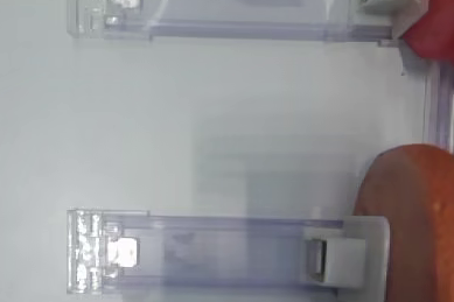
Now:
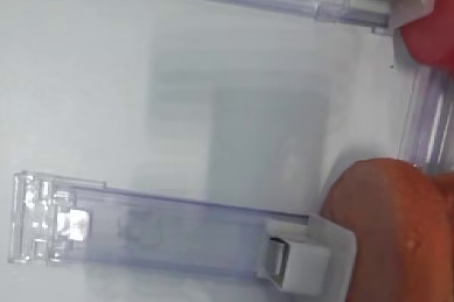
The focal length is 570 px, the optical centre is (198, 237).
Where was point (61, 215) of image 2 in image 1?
[111, 244]
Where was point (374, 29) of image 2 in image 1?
[379, 42]
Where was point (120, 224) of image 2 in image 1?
[166, 248]
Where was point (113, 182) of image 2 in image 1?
[156, 210]
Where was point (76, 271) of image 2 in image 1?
[130, 298]
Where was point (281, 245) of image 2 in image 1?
[319, 244]
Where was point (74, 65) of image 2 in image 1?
[111, 109]
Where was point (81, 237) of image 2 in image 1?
[131, 263]
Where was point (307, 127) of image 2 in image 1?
[330, 138]
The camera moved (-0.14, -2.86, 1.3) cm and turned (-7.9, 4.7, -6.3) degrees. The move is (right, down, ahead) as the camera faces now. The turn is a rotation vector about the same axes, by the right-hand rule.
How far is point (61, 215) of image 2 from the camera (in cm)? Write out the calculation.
Same point in image 1: (111, 244)
Lens distortion: small
With the camera's turn undone = (111, 244) rotated by (7.9, -4.7, 6.3) degrees = (66, 152)
Parallax in y = 152 - 215 = -63 px
Pixels from centre = 152 - 237 = -85 px
Depth = (focal length * move down - pixels from centre * move ahead) / parallax = (570 * (-2.86) - (-85) * 1.3) / (-63) = (-1630.2 - (-110.5)) / (-63) = -1519.7 / (-63) = 24.1 cm
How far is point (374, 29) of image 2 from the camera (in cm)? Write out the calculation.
Same point in image 1: (379, 42)
Lens distortion: small
With the camera's turn undone = (379, 42) rotated by (7.9, -4.7, 6.3) degrees = (362, -25)
Parallax in y = -25 - 29 = -54 px
Pixels from centre = -25 - 237 = -262 px
Depth = (focal length * move down - pixels from centre * move ahead) / parallax = (570 * (-2.86) - (-262) * 1.3) / (-54) = (-1630.2 - (-340.6)) / (-54) = -1289.6 / (-54) = 23.9 cm
